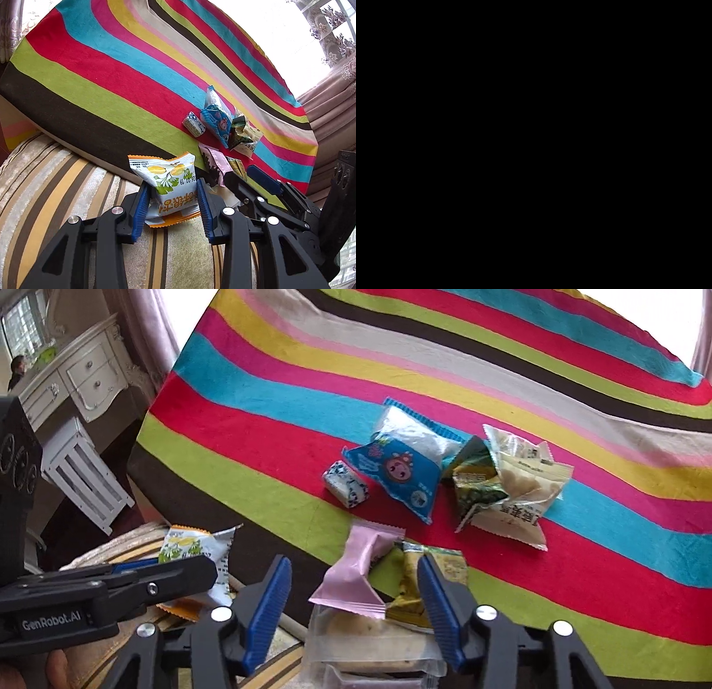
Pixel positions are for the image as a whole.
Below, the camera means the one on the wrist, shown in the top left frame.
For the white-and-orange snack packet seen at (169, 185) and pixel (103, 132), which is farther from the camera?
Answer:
pixel (103, 132)
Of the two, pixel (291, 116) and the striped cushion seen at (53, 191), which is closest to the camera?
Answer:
the striped cushion seen at (53, 191)
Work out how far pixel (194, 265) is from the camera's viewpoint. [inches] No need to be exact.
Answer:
4 in
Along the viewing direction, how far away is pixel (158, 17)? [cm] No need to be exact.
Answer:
29 cm
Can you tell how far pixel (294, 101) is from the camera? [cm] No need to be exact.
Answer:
57 cm
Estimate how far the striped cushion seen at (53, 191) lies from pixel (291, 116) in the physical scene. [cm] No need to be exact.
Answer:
76 cm
